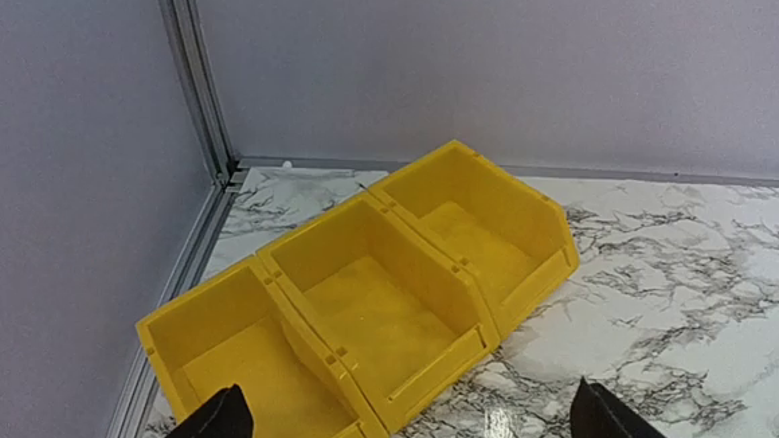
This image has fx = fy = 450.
what sideways move puts the gripper in line with the yellow three-compartment bin at pixel 365,311?
Answer:
3.9 centimetres left
What's the forward offset of the yellow three-compartment bin at pixel 365,311 from the fingertips along the tool axis?
Answer:
25.9 centimetres
